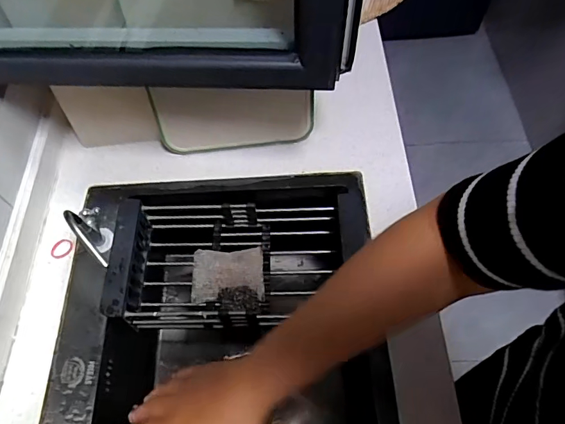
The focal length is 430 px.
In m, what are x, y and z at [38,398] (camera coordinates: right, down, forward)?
(-0.312, 0.239, 0.531)

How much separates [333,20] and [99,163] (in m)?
0.454

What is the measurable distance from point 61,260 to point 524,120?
163.9 centimetres

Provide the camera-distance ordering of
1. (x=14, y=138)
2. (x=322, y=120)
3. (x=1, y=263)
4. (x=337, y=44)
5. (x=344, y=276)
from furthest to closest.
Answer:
1. (x=322, y=120)
2. (x=14, y=138)
3. (x=1, y=263)
4. (x=337, y=44)
5. (x=344, y=276)

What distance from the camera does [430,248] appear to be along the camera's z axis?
1.187 ft

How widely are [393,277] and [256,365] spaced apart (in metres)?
0.133

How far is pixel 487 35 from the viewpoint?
1.627 metres

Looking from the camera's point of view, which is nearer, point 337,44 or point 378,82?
point 337,44

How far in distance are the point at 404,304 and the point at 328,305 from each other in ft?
0.209

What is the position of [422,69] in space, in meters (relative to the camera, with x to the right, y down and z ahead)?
(0.484, -0.493, 1.560)

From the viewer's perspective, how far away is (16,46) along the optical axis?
20.65 inches

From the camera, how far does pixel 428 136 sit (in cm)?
159.4

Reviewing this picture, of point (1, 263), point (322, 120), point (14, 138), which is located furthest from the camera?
point (322, 120)

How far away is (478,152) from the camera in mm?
1626

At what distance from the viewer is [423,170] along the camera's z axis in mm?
1575

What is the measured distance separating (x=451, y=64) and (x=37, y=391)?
5.171ft

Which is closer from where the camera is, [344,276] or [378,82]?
[344,276]

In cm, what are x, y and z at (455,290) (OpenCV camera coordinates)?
(14.7, 6.8, 37.6)

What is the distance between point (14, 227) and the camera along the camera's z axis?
60.3 centimetres

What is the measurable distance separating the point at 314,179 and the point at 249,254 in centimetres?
15.9

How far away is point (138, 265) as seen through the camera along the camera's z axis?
67.0 centimetres

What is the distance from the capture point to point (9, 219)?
606mm

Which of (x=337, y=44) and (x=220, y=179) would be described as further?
(x=220, y=179)
